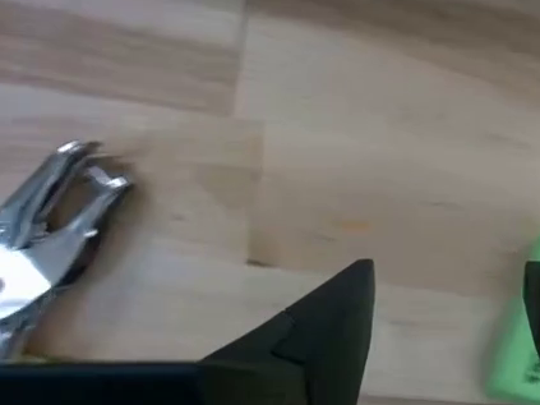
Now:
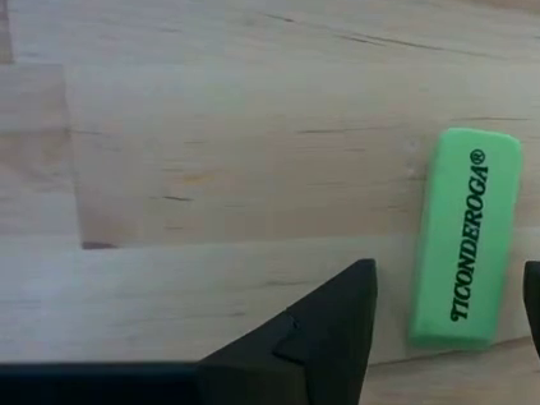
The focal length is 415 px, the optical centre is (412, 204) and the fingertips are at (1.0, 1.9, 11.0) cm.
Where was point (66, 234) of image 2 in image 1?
[236, 250]
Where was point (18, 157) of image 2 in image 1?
[218, 186]
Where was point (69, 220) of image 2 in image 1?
[241, 240]
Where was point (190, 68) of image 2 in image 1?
[359, 140]
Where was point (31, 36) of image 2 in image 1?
[249, 98]
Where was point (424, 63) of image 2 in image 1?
out of view
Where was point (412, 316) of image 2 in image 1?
[491, 371]
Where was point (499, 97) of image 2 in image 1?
out of view
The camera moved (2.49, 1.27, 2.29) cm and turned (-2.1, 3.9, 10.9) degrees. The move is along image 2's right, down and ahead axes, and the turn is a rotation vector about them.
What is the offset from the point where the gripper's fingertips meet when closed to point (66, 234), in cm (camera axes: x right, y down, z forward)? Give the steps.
Match in image 1: (236, 250)
Lens distortion: small
With the camera's turn undone = (236, 250) rotated by (2.1, -3.9, -10.9) degrees = (214, 272)
Disparity in x = 214 - 66 = 148 px
Pixels from centre = 214 - 412 = -198 px
Depth = (focal length · move right - pixels from centre · move ahead) / disparity = (415 · 2.49 - (-198) · 2.29) / 148 = (1033.35 - (-453.42)) / 148 = 1486.77 / 148 = 10.0 cm
Right of the camera ≈ -8.5 cm
Down from the camera ≈ 0.7 cm
From the fingertips = (right, down, depth) - fingertips = (-8.5, 0.7, 10.0) - (1.0, 1.9, 11.0) = (-9.5, -1.2, -1.0) cm
Would closing now pinch that exact spot? no
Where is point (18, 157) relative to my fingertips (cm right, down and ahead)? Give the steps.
Match in image 1: (218, 186)
Lens distortion: small
With the camera's turn undone = (218, 186) rotated by (2.1, -3.9, -10.9) degrees = (181, 211)
Disparity in x = 181 - 18 = 163 px
Pixels from centre = 181 - 412 = -231 px
Depth = (focal length · move right - pixels from centre · move ahead) / disparity = (415 · 2.49 - (-231) · 2.29) / 163 = (1033.35 - (-528.99)) / 163 = 1562.34 / 163 = 9.6 cm
Right of the camera = (x - centre x) · depth / focal length = (18 - 412) · 9.6 / 415 = -9.1 cm
Down from the camera = (y - centre y) · depth / focal length = (157 - 204) · 9.6 / 415 = -1.1 cm
From the fingertips = (right, down, depth) - fingertips = (-9.1, -1.1, 9.6) - (1.0, 1.9, 11.0) = (-10.1, -3.0, -1.4) cm
Would closing now pinch that exact spot? no
